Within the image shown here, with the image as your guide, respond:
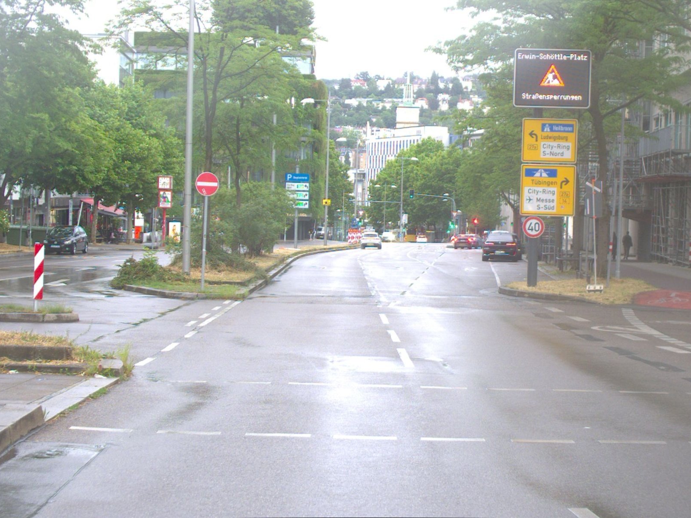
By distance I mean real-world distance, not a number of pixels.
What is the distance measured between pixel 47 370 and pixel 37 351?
0.41 m

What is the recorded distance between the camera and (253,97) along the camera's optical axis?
57126 millimetres

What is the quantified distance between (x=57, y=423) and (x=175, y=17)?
116 ft

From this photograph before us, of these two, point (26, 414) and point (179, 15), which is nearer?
point (26, 414)

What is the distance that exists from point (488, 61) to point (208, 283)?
416 inches

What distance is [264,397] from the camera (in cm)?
1449

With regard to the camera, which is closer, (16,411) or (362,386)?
(16,411)

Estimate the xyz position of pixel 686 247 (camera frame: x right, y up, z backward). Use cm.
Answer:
(1832, 58, -7941)

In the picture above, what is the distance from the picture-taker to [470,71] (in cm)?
4318

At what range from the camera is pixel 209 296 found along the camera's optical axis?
36.6 m

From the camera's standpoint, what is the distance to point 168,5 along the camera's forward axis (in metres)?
46.6

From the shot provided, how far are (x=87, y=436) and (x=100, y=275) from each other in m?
15.8

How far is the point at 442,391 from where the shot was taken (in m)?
15.5

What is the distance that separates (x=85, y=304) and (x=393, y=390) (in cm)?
1285

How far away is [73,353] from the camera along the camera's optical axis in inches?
634

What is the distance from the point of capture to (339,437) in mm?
11567

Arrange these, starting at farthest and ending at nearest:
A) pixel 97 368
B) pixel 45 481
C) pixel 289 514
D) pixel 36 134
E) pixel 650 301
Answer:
pixel 36 134 → pixel 650 301 → pixel 97 368 → pixel 45 481 → pixel 289 514

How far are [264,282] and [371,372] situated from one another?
25.7m

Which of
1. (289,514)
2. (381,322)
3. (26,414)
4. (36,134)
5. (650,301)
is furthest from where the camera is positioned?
(36,134)

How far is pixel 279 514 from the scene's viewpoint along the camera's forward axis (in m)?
8.32

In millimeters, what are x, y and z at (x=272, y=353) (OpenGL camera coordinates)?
(-987, -1267, -19906)

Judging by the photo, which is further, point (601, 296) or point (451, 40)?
point (451, 40)

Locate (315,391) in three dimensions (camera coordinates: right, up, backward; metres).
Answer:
(-0.31, -1.35, -15.20)
